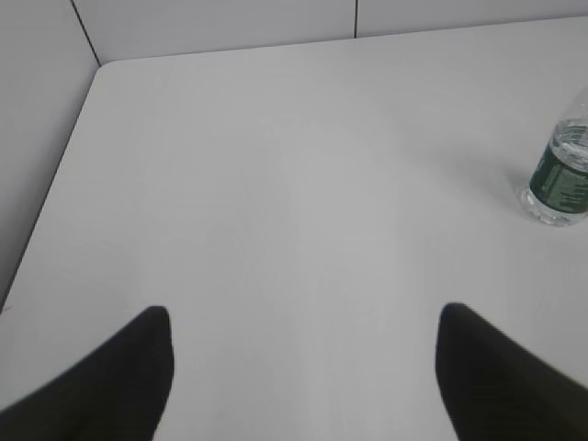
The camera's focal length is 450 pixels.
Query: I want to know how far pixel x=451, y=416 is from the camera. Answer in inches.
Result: 4.4 inches from the camera.
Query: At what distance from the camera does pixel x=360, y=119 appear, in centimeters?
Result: About 54.7 centimeters from the camera.
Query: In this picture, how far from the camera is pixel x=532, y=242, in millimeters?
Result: The depth is 413 millimeters.
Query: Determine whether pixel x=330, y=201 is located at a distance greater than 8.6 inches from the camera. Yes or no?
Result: Yes.
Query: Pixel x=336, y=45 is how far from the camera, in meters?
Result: Somewhere near 0.666 meters.
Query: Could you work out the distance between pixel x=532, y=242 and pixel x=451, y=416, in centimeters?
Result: Estimated: 35.1 centimeters.
